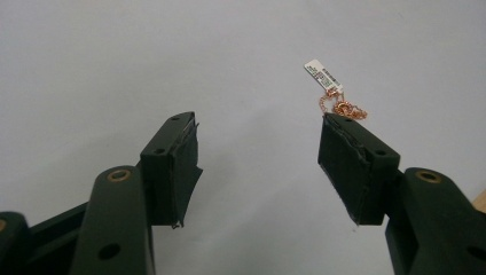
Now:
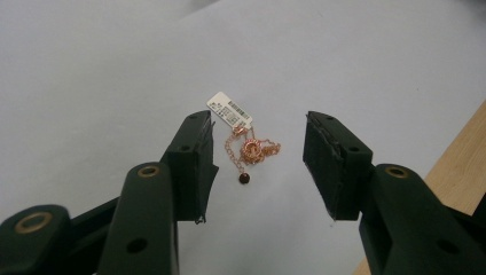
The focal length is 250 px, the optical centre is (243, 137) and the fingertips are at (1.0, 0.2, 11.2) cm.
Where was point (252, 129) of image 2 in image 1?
[342, 94]
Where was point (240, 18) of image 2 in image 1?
[332, 6]
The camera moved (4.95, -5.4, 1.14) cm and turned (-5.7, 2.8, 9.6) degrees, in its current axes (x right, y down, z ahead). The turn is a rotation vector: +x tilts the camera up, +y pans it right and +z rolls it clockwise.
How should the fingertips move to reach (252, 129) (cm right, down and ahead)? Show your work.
Match in image 1: (342, 94)
Lens distortion: small
Corrected for the turn = (342, 94) rotated by (5.7, -2.8, -9.6) degrees = (320, 54)
Parallax in y = 54 - 129 = -75 px
Pixels from centre = 54 - 137 = -83 px
Depth = (focal length * move down - pixels from centre * move ahead) / parallax = (250 * (-5.4) - (-83) * 1.14) / (-75) = (-1350 - (-94.62)) / (-75) = -1255.38 / (-75) = 16.7 cm
Right of the camera = (x - centre x) * depth / focal length = (252 - 243) * 16.7 / 250 = 0.6 cm
Down from the camera = (y - centre y) * depth / focal length = (129 - 137) * 16.7 / 250 = -0.5 cm
From the fingertips = (right, down, depth) - fingertips = (0.6, -0.5, 16.7) - (1.0, 0.2, 11.2) = (-0.4, -0.7, 5.5) cm
Is that point where the fingertips would close? no
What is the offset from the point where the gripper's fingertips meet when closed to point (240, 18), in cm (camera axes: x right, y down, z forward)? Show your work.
Match in image 1: (332, 6)
Lens distortion: small
Corrected for the turn = (332, 6) rotated by (5.7, -2.8, -9.6) degrees = (297, -38)
Parallax in x = 297 - 240 = 57 px
Pixels from centre = 297 - 243 = 54 px
Depth = (focal length * move right - pixels from centre * move ahead) / parallax = (250 * 4.95 - 54 * 1.14) / 57 = (1237.5 - 61.56) / 57 = 1175.94 / 57 = 20.6 cm
Right of the camera = (x - centre x) * depth / focal length = (240 - 243) * 20.6 / 250 = -0.2 cm
Down from the camera = (y - centre y) * depth / focal length = (18 - 137) * 20.6 / 250 = -9.8 cm
From the fingertips = (right, down, depth) - fingertips = (-0.2, -9.8, 20.6) - (1.0, 0.2, 11.2) = (-1.2, -10.0, 9.4) cm
Is that point where the fingertips would close? no
